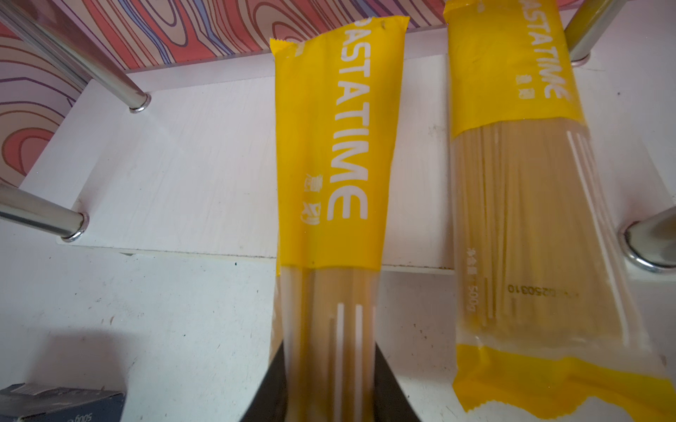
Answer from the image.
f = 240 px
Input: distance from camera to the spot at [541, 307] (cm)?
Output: Somewhere near 11.0 cm.
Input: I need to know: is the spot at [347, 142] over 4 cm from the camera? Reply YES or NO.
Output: YES
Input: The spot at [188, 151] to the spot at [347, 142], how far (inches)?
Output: My estimate is 8.6 in.
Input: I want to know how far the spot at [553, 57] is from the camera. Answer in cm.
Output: Approximately 16.9 cm.
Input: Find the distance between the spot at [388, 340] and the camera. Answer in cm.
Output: It's 20.4 cm away.
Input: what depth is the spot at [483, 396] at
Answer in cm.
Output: It's about 11.4 cm away.
